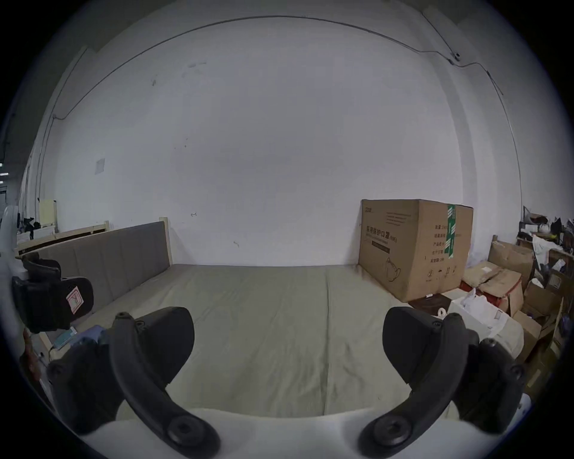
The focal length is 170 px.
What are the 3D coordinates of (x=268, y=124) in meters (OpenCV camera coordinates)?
(-0.133, -0.752, 1.062)

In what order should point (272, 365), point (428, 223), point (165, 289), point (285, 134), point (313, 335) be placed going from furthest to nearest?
1. point (285, 134)
2. point (165, 289)
3. point (428, 223)
4. point (313, 335)
5. point (272, 365)

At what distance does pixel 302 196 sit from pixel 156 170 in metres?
1.22

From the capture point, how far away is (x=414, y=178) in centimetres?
111.2

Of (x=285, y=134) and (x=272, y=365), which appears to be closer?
(x=272, y=365)

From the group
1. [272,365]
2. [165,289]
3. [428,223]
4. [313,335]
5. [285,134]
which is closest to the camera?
[272,365]

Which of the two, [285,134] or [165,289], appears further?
[285,134]

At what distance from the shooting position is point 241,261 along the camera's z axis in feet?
3.99

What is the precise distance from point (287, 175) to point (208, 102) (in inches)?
35.44

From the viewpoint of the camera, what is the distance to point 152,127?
3.305ft

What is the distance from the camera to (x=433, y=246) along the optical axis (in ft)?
2.00

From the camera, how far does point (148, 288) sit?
73.3 cm

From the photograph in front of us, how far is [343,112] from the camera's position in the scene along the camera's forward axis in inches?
40.96

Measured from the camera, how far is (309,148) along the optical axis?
1100 mm

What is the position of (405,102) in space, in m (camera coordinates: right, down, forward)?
(1.059, -1.144, 0.981)

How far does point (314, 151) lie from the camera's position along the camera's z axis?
1103 millimetres

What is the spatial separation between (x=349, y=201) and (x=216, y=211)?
969 millimetres

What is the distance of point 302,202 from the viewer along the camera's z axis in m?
1.17

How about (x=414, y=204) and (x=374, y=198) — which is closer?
(x=414, y=204)

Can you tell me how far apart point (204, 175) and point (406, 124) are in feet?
5.61

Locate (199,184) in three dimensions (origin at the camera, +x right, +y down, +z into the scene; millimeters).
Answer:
(-643, -337, 1122)

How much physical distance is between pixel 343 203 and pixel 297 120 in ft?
2.29

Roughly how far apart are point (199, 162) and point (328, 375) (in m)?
1.40
